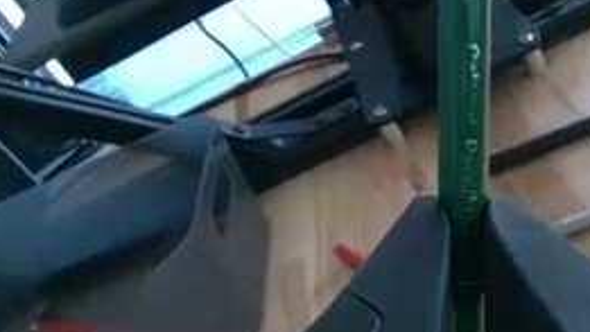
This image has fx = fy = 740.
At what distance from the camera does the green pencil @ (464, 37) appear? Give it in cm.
9.8

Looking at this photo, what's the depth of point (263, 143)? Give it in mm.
508

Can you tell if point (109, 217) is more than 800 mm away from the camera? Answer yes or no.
No.

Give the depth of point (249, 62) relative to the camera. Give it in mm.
686

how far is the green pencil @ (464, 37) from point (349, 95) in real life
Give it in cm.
44.0

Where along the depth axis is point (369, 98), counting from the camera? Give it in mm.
491

